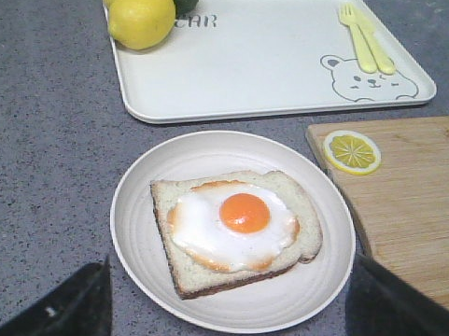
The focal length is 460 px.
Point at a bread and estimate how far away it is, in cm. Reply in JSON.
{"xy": [194, 280], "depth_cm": 33.7}
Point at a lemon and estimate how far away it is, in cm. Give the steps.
Location: (352, 152)
Endpoints: (324, 140), (380, 163)
Span in the image = sqrt((380 - 324)^2 + (163 - 140)^2) = 61 px
Real span ≈ 6.1 cm
Depth = focal length * real span / span in the image = 460 * 6.1 / 61 = 46.0 cm
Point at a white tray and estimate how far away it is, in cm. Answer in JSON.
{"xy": [259, 51], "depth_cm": 58.6}
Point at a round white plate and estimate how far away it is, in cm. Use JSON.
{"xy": [275, 303], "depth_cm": 35.1}
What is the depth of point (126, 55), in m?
0.529
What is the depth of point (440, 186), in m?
0.459
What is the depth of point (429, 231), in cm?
42.0
